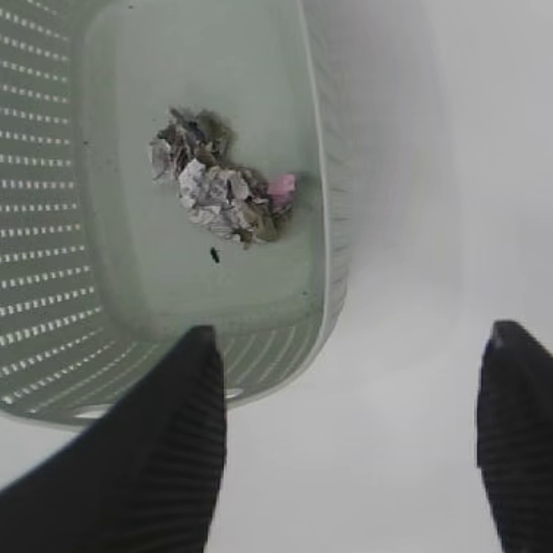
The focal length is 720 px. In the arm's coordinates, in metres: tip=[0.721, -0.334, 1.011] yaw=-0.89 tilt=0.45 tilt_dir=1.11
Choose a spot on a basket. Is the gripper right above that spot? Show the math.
Basket: at (89, 9)
Spot straight below the gripper: (432, 238)
Gap right in the image ≈ -0.171 m
Gap up in the image ≈ 0.115 m
Image right, in the arm's axes = (cos(yaw), sin(yaw)) = (cos(-0.89), sin(-0.89)) = (0.629, -0.777)
Image up, in the arm's axes = (-sin(yaw), cos(yaw)) = (0.777, 0.629)
Move = gap right × image right + gap up × image up = -0.171 × (0.629, -0.777) + 0.115 × (0.777, 0.629) = (-0.018, 0.205) m
New position = tip + move = (0.721, -0.334) + (-0.018, 0.205) = (0.703, -0.129) m
Length of the move = √((-0.018)² + 0.205²) = 0.206 m
Lined up (within 0.02 m)? 0.206 ≥ 0.02, so no
